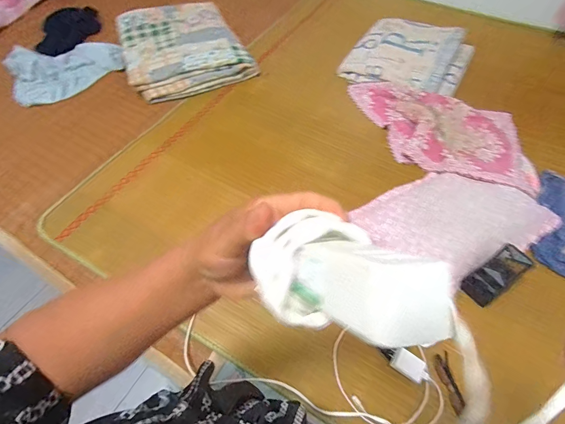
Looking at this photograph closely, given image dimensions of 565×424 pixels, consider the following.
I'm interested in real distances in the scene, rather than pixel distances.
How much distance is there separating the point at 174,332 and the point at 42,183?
0.60m

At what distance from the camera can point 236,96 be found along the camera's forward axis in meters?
1.18

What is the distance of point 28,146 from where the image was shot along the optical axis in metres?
1.06

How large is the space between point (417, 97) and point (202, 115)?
0.77 metres

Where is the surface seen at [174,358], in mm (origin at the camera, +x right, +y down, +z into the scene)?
(-245, 327, 725)

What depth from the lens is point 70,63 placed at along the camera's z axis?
1236 mm

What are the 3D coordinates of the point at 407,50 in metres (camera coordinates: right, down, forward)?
(0.503, -0.658, 1.285)

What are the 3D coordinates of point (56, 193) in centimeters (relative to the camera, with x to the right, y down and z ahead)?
(-66.2, -5.4, 91.1)

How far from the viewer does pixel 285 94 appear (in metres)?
1.21

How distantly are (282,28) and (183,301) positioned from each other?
1522 millimetres

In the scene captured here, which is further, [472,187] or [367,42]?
[367,42]

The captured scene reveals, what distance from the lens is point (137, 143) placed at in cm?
101.8

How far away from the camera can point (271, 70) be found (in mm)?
1262

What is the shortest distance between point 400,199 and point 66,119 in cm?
116.5

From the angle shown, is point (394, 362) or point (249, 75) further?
point (249, 75)

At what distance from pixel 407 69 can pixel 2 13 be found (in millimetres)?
1880

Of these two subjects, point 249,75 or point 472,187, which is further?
point 249,75

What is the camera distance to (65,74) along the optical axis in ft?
3.95

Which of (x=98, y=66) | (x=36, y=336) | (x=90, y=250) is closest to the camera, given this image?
(x=36, y=336)

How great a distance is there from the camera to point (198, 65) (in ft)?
3.80

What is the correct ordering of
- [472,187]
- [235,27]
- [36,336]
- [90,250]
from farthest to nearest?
[235,27] > [472,187] > [90,250] > [36,336]

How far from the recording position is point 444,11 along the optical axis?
61.92 inches

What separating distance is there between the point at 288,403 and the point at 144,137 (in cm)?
89.2
